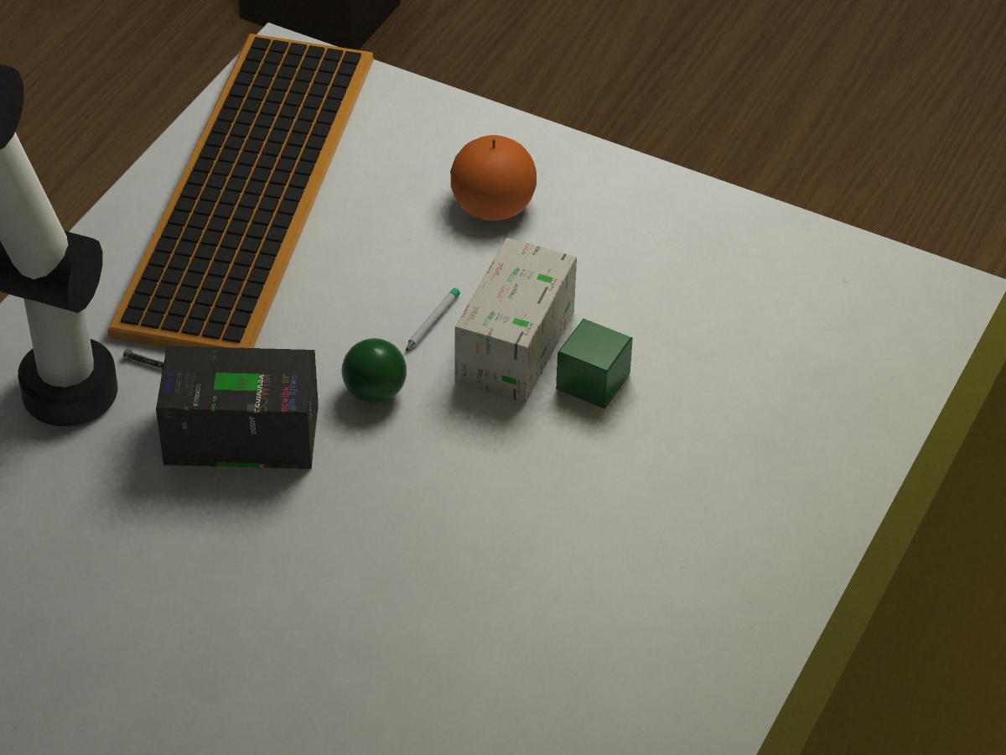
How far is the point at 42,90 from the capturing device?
372.0cm

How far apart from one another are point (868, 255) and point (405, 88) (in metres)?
0.50

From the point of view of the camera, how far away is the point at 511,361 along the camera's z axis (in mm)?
2049

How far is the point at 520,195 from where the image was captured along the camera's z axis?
2201 mm

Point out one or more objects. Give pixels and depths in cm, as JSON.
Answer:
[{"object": "box", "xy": [515, 320], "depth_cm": 205.3}, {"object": "keyboard", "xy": [243, 197], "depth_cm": 223.5}]

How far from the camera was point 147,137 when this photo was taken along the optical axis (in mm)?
3645

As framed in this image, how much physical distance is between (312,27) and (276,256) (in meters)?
1.66

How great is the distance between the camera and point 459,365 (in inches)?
81.83

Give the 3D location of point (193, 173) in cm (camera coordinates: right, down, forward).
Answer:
(-29.5, -19.4, 225.8)

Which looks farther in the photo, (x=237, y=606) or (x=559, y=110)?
(x=559, y=110)

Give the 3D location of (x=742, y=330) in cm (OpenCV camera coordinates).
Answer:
(21.7, -4.3, 214.7)

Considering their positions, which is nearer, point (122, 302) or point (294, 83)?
point (122, 302)

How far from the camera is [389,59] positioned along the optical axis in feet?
12.41

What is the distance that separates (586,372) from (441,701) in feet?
1.13

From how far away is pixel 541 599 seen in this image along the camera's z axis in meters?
1.93

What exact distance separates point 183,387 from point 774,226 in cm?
60.1

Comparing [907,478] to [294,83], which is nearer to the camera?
[907,478]

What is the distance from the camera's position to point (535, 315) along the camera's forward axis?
2056mm
